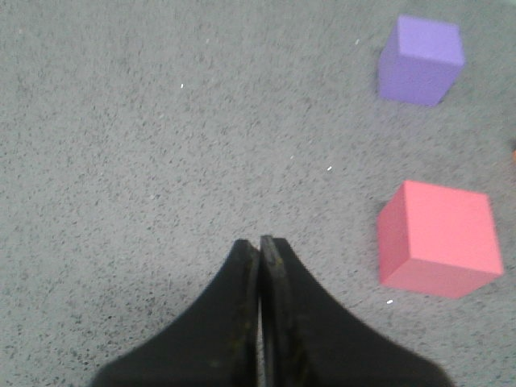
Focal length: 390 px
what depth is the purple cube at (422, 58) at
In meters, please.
It's 0.368 meters away.
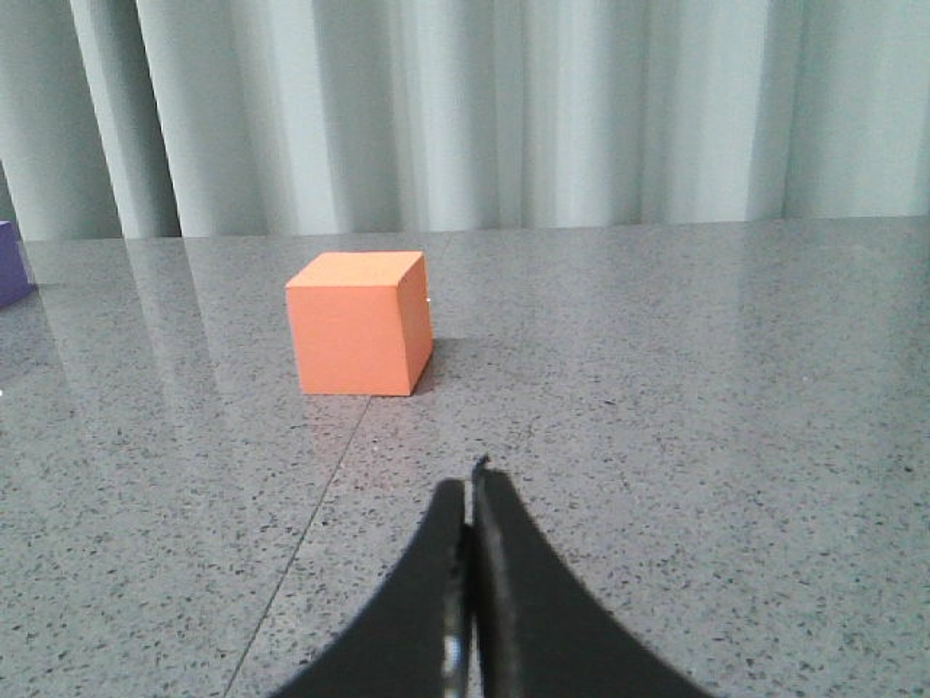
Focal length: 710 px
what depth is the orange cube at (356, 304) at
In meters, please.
It's 0.364 meters away.
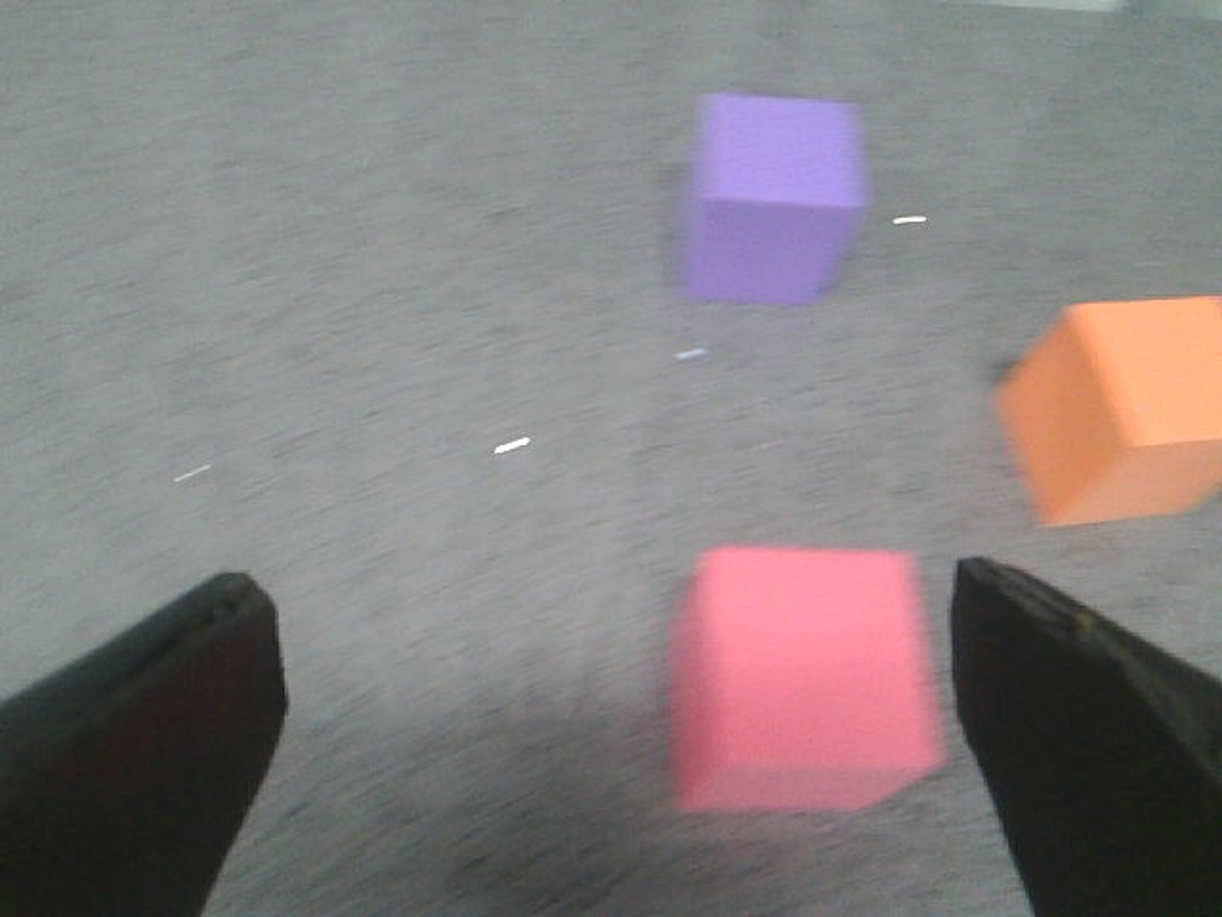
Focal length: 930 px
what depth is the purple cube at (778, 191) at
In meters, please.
It's 0.357 meters away.
